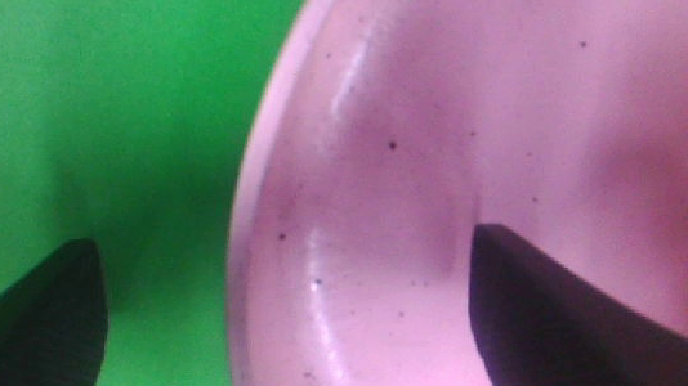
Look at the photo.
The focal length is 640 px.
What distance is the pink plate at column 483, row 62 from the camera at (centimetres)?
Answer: 11.4 cm
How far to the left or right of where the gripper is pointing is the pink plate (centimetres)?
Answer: Right 3.7 cm
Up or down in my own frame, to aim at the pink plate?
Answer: Up
